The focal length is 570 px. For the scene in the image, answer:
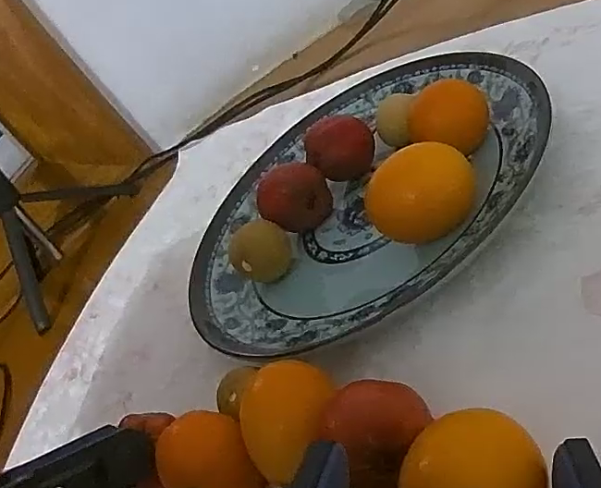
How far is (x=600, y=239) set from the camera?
0.158 metres

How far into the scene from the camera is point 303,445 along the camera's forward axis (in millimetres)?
152

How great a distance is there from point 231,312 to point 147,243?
6.95 inches

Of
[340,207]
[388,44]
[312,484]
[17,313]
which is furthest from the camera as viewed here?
[17,313]

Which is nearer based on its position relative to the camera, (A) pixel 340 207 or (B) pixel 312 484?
(B) pixel 312 484

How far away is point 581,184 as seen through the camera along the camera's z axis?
0.180 m

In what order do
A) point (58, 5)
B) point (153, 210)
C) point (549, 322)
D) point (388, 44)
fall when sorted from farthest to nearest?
point (58, 5) → point (153, 210) → point (388, 44) → point (549, 322)

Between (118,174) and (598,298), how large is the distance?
0.499m

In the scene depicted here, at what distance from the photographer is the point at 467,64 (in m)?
0.254

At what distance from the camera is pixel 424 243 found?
19.2 cm

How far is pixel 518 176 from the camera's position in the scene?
185 millimetres

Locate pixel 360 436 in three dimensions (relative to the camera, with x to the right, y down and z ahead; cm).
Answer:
(1.4, 4.8, 13.6)

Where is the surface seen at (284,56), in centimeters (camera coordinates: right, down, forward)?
(-2.2, -17.8, 53.3)

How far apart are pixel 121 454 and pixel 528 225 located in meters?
0.155

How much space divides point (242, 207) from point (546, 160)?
15.7 centimetres

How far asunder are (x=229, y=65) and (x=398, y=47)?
20.4 cm

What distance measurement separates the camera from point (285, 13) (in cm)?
51.1

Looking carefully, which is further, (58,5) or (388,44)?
(58,5)

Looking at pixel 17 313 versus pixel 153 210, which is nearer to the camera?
pixel 153 210

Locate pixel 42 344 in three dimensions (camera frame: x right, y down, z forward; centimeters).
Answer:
(-22.5, 7.6, 44.9)

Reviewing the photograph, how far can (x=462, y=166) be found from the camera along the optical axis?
18.6 centimetres

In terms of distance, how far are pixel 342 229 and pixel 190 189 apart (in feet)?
0.659

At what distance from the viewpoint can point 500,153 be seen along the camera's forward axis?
0.208 meters
